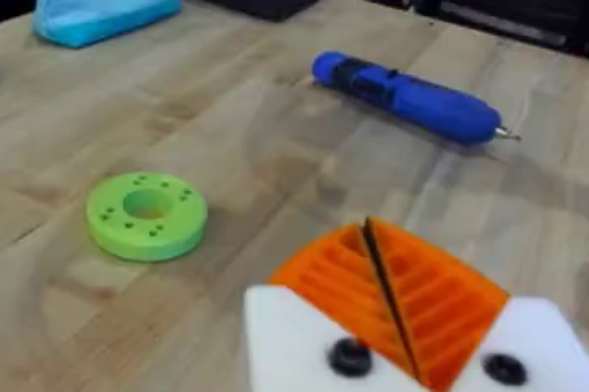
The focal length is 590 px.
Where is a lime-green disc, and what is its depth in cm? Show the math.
Pixel: (146, 208)
Opposite edges: (86, 217), (205, 217)
Apparent size = 205 - 86 = 119 px
Real size ~ 8.5 cm
Distance = focal length * real size / apparent size = 590 * 8.5 / 119 = 42.1 cm
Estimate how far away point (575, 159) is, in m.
0.593
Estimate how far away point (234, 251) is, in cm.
43.3
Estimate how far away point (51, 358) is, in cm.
34.2
